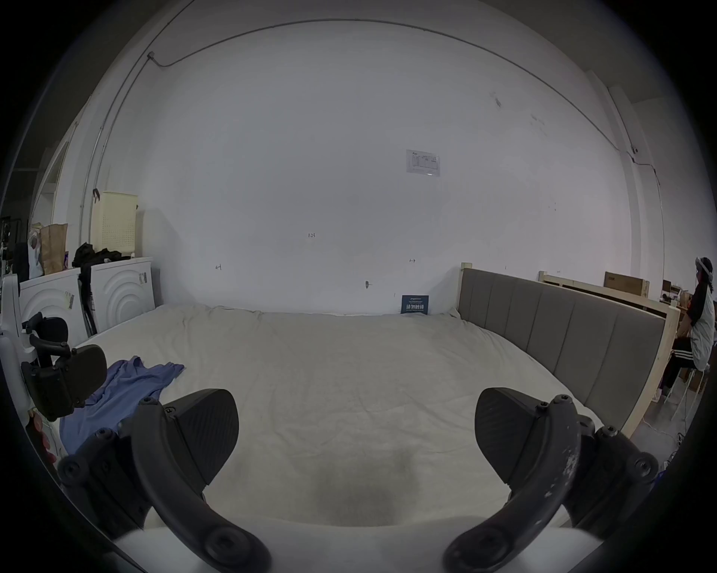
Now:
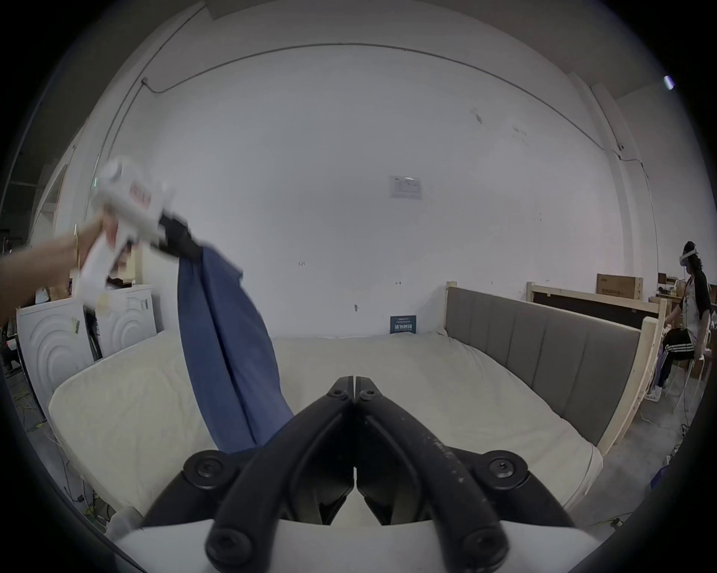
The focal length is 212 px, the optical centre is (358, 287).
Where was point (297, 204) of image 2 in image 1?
[309, 175]
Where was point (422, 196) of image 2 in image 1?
[440, 174]
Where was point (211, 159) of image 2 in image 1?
[218, 129]
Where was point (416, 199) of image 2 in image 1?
[434, 176]
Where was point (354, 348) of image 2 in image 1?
[365, 327]
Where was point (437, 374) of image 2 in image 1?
[456, 356]
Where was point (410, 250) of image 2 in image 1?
[426, 227]
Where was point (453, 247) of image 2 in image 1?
[469, 228]
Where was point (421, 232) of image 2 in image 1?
[437, 211]
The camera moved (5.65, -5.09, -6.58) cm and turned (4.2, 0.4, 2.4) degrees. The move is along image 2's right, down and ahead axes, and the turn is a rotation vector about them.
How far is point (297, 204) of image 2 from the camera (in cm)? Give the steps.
In image 1: (309, 175)
Lens distortion: too large to triangulate
Depth ≈ 124.4 cm
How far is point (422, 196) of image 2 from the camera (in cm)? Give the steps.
In image 1: (440, 174)
Lens distortion: too large to triangulate
Depth ≈ 129.3 cm
